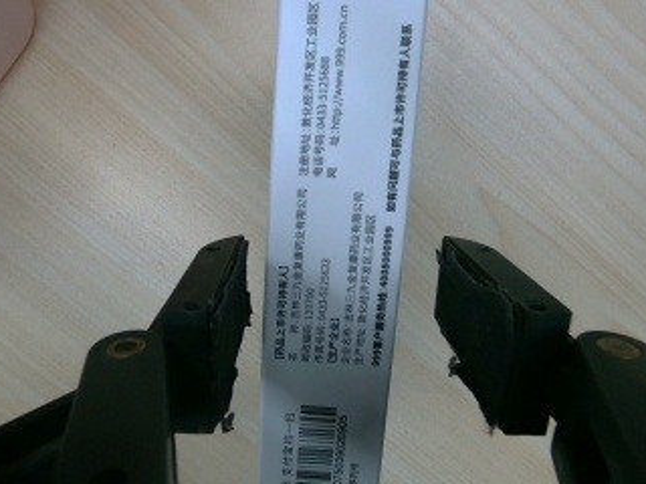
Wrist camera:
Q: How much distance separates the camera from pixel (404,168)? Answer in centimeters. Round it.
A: About 9 centimeters
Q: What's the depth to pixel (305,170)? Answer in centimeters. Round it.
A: About 9 centimeters
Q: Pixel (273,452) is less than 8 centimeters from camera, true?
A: Nope
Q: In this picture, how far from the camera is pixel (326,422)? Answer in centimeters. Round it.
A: About 10 centimeters
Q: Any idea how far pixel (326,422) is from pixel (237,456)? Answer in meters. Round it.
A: About 0.12 meters
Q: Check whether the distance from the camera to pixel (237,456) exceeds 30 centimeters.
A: Nope
